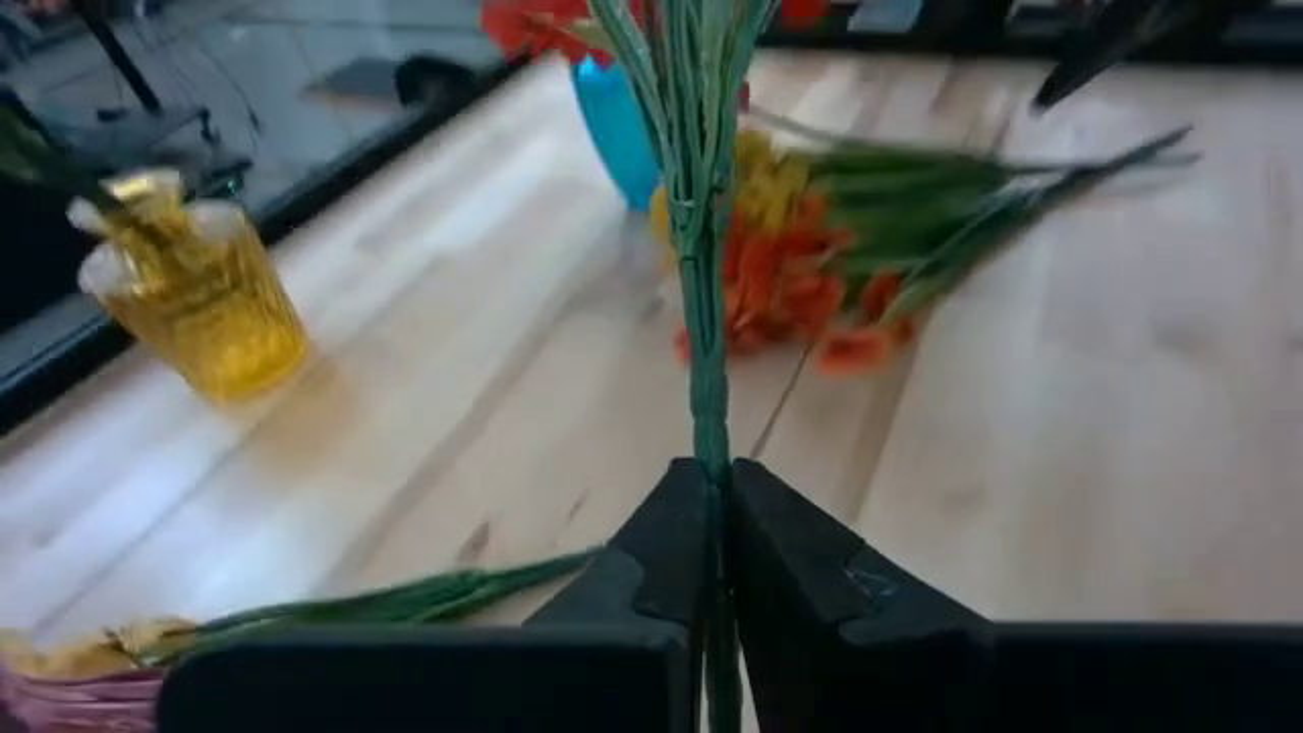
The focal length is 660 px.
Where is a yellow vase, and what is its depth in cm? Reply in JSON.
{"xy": [178, 273], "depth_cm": 28.8}
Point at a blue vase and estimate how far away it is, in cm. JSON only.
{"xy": [607, 104], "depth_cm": 35.0}
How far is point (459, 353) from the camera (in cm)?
33.1
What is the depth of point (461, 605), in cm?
22.6
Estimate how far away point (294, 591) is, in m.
0.24
